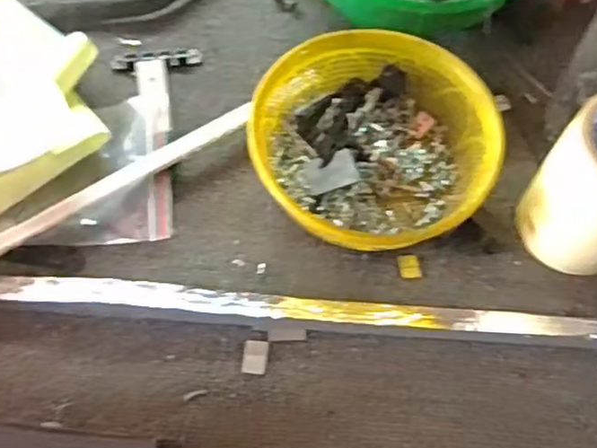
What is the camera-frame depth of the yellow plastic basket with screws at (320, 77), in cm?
53.1
